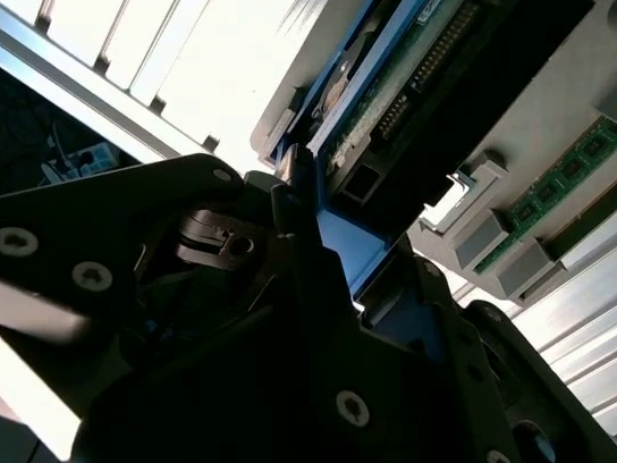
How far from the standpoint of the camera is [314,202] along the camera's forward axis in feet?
0.402

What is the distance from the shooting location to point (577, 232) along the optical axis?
27.0cm

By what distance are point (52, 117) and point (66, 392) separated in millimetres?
1328

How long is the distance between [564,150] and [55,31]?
301mm

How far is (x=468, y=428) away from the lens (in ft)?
0.240

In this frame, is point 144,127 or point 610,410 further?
point 610,410

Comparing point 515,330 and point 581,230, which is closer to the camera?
point 515,330

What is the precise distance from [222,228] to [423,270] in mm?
56

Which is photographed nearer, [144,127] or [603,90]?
[603,90]

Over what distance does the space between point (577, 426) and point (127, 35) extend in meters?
0.273

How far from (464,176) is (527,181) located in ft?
0.128

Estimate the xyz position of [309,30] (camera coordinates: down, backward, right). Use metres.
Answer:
(-0.110, -0.242, 0.000)

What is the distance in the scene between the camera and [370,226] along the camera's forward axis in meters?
0.125

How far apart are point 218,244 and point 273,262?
17mm

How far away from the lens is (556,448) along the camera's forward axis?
0.096 m

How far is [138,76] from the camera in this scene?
0.265 m

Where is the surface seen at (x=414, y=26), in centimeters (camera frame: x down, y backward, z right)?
(-5.9, -12.9, 3.0)

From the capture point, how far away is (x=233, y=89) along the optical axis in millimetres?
263

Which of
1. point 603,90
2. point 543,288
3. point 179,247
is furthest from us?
point 543,288

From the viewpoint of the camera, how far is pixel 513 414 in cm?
10.3

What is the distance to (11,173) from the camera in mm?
1260

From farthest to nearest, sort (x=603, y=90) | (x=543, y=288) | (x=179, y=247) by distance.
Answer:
(x=543, y=288) > (x=603, y=90) > (x=179, y=247)

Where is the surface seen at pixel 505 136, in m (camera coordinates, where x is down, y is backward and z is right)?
(-0.053, -0.253, 0.110)
